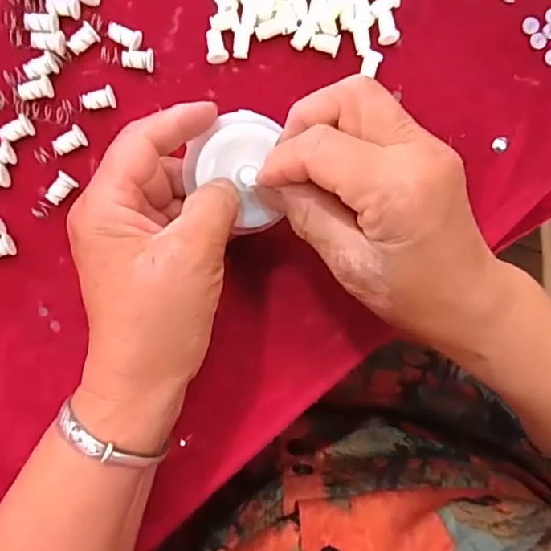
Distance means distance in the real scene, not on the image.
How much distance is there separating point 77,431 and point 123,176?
103mm

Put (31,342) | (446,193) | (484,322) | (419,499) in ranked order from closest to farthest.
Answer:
1. (446,193)
2. (484,322)
3. (419,499)
4. (31,342)

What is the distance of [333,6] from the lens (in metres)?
0.29

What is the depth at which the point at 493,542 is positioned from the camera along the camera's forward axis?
218 millimetres

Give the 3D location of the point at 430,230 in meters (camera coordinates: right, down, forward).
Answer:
(0.060, -0.017, 0.201)

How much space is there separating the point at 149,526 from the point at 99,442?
0.09m

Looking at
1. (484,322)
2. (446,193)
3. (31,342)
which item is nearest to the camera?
(446,193)

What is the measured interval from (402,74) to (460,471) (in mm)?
235

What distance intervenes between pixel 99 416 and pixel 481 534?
0.550 feet

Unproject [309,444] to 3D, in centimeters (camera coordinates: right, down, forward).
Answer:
(2.3, 11.3, 34.8)

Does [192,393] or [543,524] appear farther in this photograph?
[192,393]

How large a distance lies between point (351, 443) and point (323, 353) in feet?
0.32

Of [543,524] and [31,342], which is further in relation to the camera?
[31,342]

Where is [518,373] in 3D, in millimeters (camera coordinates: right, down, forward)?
(111, 45, 236)

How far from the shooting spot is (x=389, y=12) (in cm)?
28.9

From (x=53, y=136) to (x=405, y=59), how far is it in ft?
0.65

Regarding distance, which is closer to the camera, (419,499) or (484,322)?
(484,322)

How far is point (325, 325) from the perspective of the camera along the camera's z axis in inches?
11.31

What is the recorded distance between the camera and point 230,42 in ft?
0.93

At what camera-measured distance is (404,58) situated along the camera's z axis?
292mm

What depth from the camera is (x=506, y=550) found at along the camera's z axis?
0.22 meters

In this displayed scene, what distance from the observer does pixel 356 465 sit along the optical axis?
30.9 centimetres

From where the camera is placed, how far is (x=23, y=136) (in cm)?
27.3
